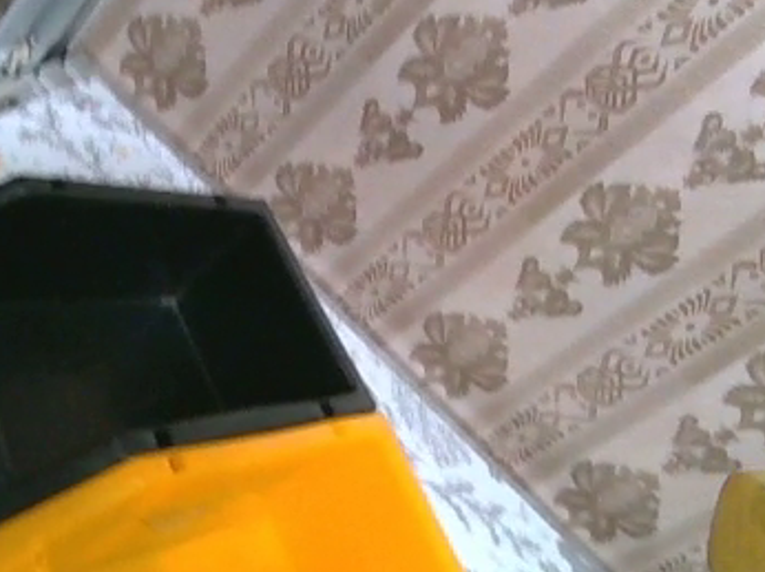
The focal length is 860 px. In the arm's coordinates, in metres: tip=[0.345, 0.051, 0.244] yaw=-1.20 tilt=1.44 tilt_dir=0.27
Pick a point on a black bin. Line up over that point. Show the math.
Black bin: pixel (107, 312)
Where the gripper would land: below the picture
Error right in the picture ≈ 0.062 m
Error up in the picture ≈ 0.260 m
Picture right, in the arm's axes = (cos(yaw), sin(yaw)) = (cos(-1.20), sin(-1.20)) = (0.362, -0.932)
Picture up, in the arm's axes = (-sin(yaw), cos(yaw)) = (0.932, 0.362)
Move = error right × picture right + error up × picture up = 0.062 × (0.362, -0.932) + 0.260 × (0.932, 0.362) = (0.265, 0.036) m
Goal = tip + move = (0.345, 0.051) + (0.265, 0.036) = (0.610, 0.087) m
Length of the move = √(0.265² + 0.036²) = 0.267 m
Lined up before moving (within 0.02 m)? 0.267 ≥ 0.02, so no
